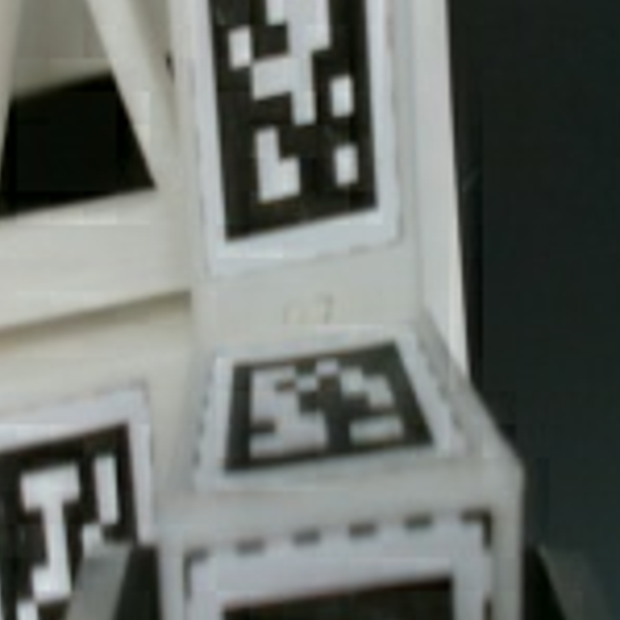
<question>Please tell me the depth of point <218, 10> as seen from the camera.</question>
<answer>0.087 metres</answer>
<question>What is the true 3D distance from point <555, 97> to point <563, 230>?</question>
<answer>0.020 metres</answer>
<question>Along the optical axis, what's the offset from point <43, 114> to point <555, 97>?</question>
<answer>0.031 metres</answer>
